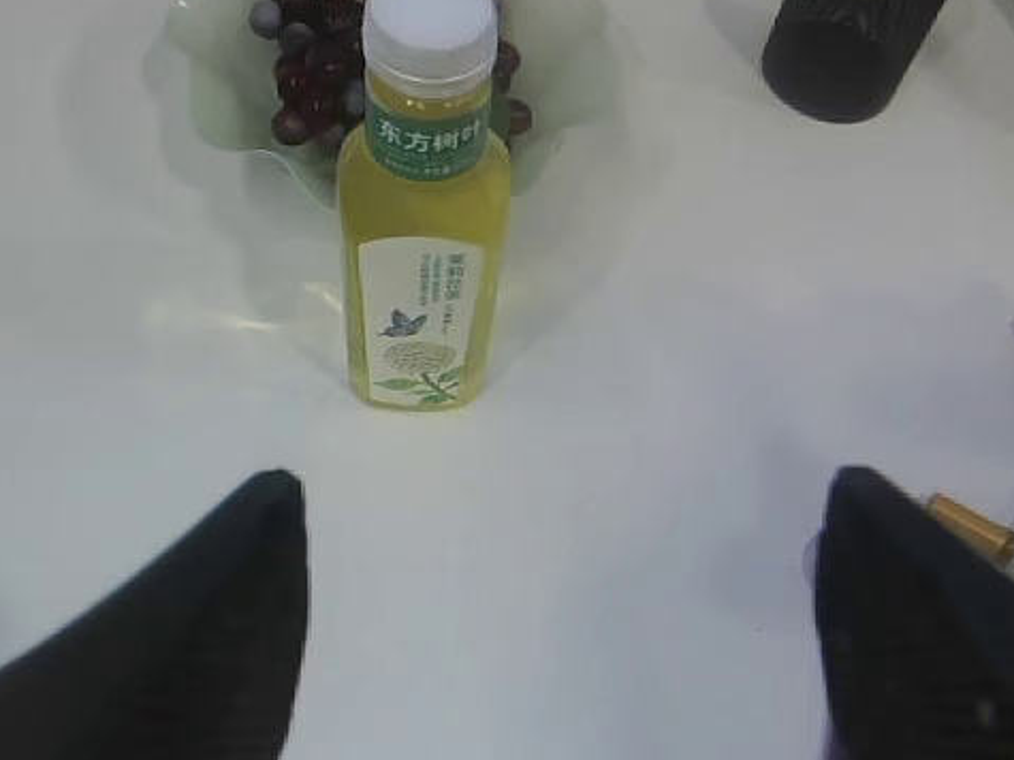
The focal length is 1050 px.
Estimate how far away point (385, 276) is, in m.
0.376
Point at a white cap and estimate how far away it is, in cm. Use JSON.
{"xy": [428, 11], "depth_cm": 31.2}
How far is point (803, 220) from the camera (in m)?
0.553
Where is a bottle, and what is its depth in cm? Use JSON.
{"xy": [423, 176], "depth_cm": 34.6}
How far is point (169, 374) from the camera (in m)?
0.457
